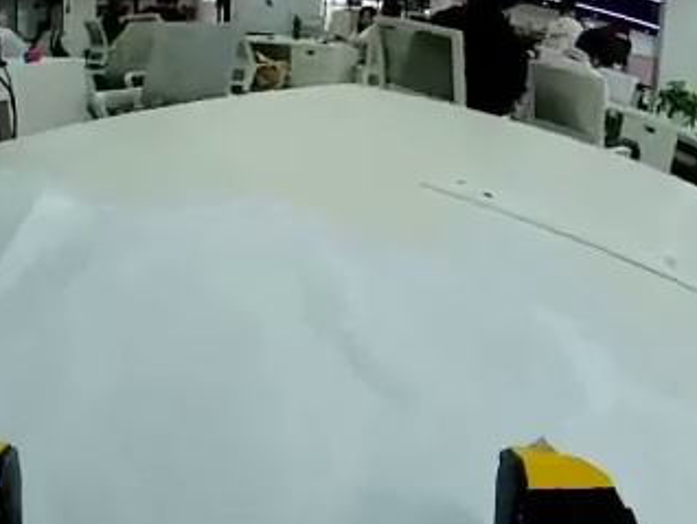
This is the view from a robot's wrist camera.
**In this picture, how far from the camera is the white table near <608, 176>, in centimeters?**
59.1 cm

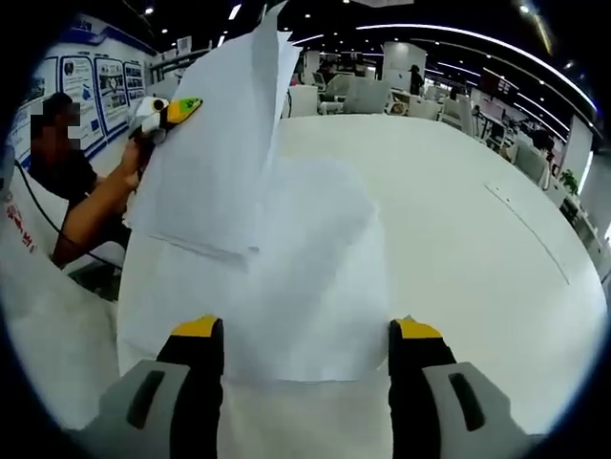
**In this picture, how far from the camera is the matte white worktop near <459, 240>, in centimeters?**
17.1 cm

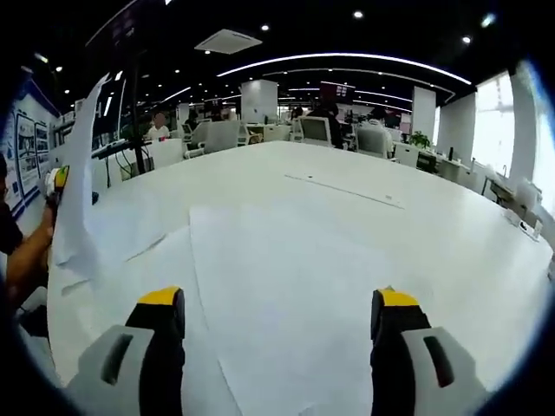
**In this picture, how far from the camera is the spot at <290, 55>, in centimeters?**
305.9 cm

